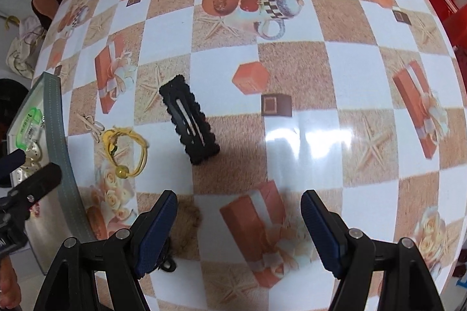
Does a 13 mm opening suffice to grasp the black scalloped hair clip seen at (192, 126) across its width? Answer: no
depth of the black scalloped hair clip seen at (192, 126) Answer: Close to 0.166 m.
